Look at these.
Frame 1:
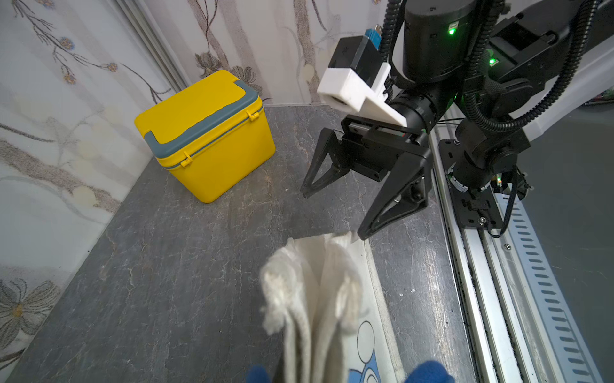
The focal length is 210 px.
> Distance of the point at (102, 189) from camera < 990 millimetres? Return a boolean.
True
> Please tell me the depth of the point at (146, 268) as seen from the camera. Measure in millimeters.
385 millimetres.
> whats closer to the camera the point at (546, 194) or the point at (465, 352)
The point at (465, 352).
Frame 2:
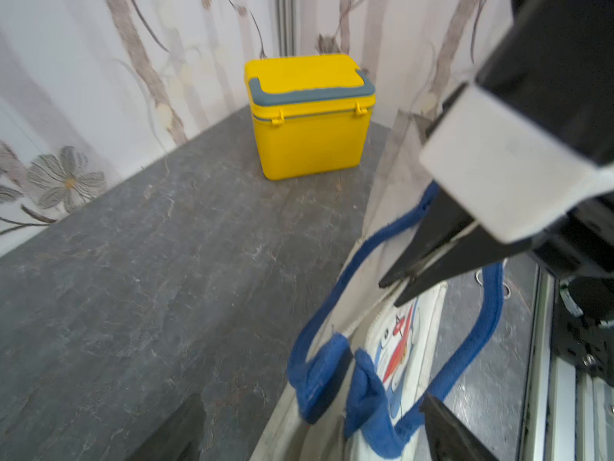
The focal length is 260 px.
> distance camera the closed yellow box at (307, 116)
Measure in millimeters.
392 millimetres.
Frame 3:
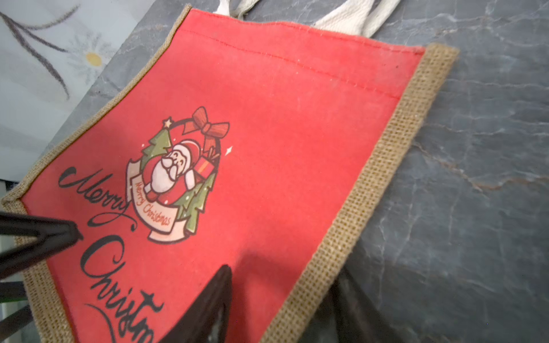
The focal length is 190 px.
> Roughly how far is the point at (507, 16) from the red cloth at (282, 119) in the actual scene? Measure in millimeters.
136 millimetres.
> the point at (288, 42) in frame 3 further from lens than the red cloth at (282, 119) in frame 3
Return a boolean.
True
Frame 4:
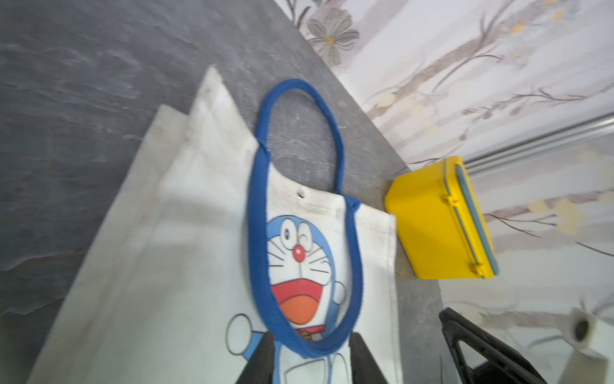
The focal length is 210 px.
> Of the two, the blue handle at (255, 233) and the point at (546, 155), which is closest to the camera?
The blue handle at (255, 233).
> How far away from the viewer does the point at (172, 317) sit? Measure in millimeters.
133 millimetres.
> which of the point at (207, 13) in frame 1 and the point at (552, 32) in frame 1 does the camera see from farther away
The point at (207, 13) in frame 1.
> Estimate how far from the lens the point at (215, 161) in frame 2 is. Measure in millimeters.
481 millimetres.
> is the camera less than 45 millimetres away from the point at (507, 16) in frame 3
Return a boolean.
False
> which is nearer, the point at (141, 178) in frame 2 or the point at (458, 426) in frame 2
The point at (458, 426) in frame 2.
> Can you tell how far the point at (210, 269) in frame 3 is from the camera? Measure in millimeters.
110 millimetres.
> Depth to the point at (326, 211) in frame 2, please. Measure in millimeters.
430 millimetres.
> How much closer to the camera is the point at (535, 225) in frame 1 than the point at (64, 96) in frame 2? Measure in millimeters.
66 millimetres.
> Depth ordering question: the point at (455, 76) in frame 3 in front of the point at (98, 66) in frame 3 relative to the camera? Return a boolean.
True
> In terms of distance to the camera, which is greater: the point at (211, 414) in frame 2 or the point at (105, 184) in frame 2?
The point at (105, 184) in frame 2.
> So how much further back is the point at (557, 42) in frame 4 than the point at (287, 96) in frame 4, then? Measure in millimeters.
135 millimetres.
